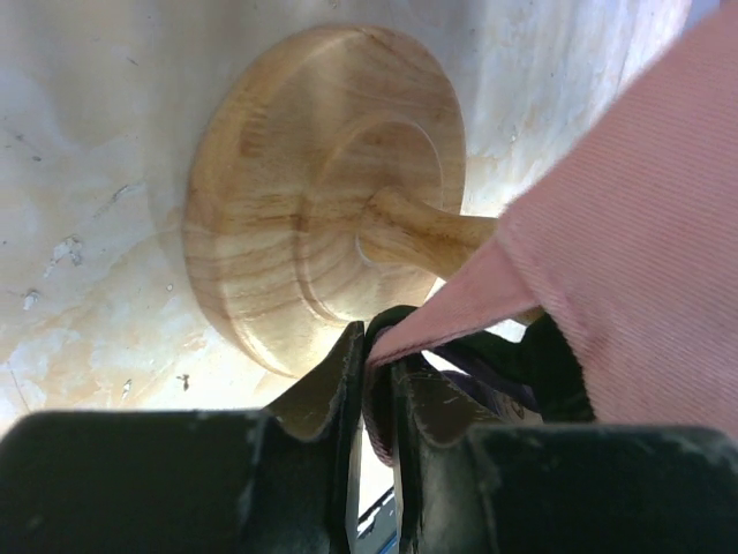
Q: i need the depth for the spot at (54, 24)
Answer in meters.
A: Maybe 0.112 meters.
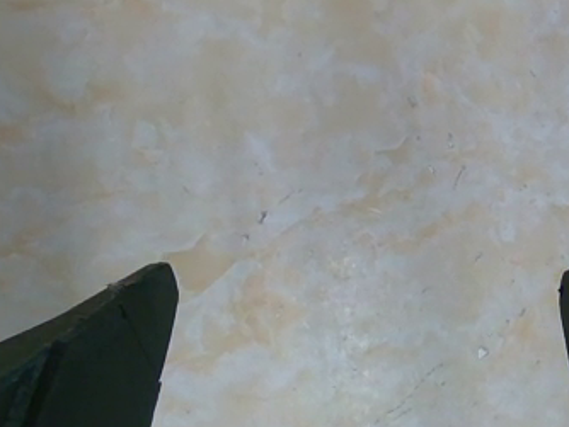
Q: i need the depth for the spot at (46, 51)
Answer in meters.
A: Maybe 0.372 meters.
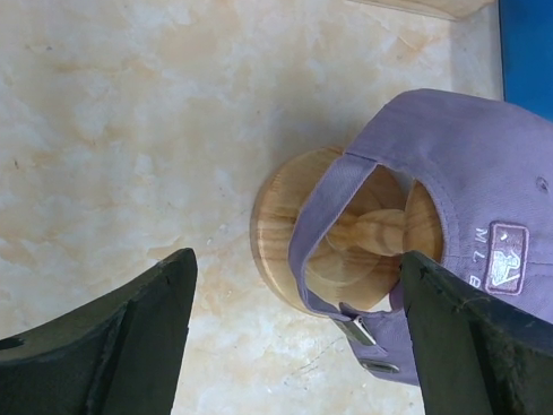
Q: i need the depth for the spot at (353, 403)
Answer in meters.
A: Maybe 0.415 meters.
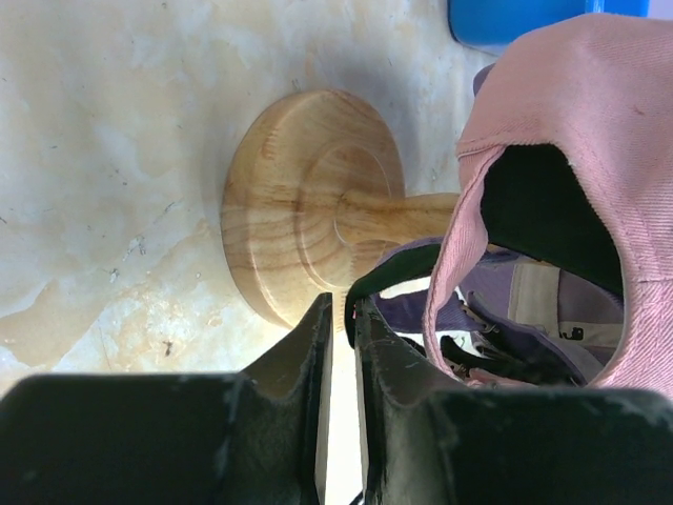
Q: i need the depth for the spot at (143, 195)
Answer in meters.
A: Maybe 0.183 meters.
